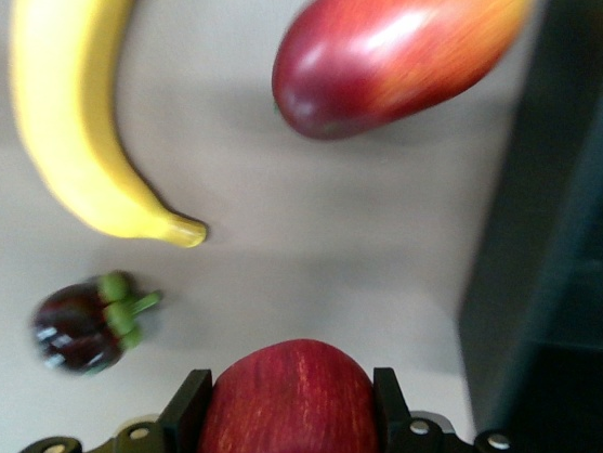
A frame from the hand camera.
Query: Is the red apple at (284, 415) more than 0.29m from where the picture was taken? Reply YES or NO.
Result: NO.
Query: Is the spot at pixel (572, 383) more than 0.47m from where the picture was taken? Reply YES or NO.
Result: NO.
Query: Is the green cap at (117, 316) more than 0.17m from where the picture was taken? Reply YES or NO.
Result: YES.
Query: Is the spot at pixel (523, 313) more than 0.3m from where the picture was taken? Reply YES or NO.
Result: NO.
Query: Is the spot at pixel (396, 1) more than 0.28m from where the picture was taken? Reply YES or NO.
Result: NO.
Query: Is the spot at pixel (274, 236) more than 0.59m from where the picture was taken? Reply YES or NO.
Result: NO.
